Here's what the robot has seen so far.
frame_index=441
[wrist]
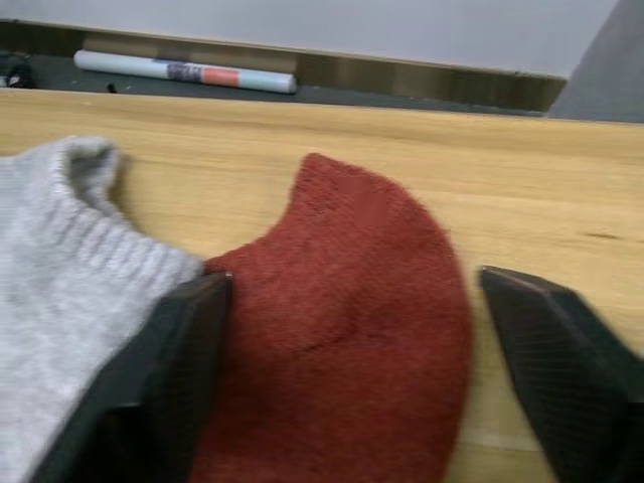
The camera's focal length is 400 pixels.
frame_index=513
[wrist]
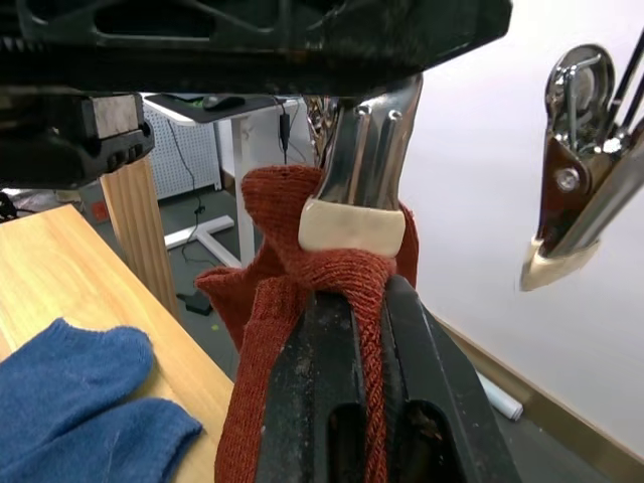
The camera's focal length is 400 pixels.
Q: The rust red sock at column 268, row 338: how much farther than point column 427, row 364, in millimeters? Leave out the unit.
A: 35
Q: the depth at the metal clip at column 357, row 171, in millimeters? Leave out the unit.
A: 77
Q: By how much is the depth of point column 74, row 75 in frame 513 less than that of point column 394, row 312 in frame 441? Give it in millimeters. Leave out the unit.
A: 35
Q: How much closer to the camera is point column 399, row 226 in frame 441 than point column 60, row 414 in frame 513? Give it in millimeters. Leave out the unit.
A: 134
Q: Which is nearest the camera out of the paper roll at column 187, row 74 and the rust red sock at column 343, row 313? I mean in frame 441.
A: rust red sock
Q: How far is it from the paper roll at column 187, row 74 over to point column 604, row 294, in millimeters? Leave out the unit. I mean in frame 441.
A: 1010
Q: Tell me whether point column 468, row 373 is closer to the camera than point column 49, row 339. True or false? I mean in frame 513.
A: True.
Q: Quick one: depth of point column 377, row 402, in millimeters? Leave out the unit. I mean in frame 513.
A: 62
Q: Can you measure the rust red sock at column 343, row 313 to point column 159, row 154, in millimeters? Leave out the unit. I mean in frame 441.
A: 103
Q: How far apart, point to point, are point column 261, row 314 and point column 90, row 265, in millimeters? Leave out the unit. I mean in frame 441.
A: 51
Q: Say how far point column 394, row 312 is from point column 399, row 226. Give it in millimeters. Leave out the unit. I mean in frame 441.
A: 26
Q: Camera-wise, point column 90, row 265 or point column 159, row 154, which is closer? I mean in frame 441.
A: point column 90, row 265
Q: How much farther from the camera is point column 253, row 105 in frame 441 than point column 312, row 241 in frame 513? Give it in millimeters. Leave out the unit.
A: 89
